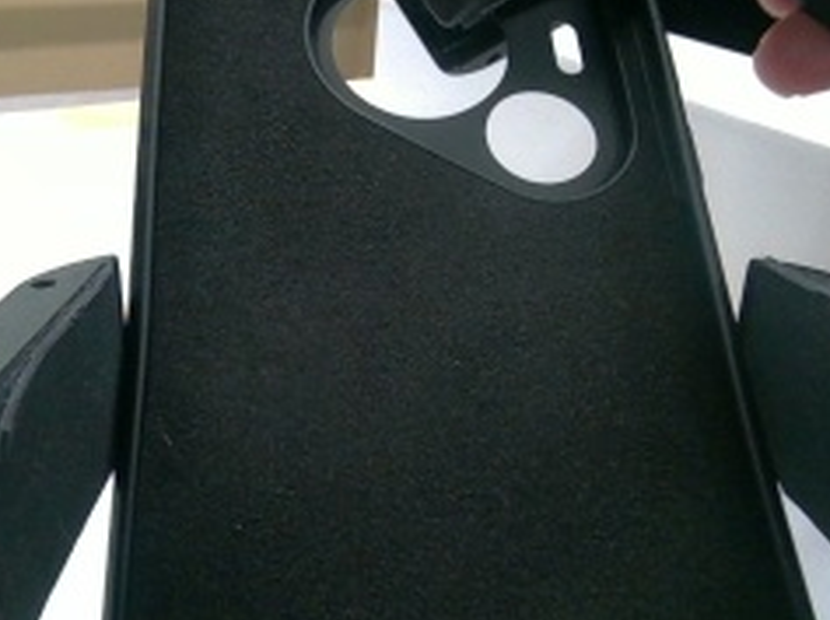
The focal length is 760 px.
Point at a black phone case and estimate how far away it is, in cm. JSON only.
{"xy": [450, 520], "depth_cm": 8.1}
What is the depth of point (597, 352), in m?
0.090
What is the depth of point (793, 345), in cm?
8.2
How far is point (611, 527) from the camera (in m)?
0.081
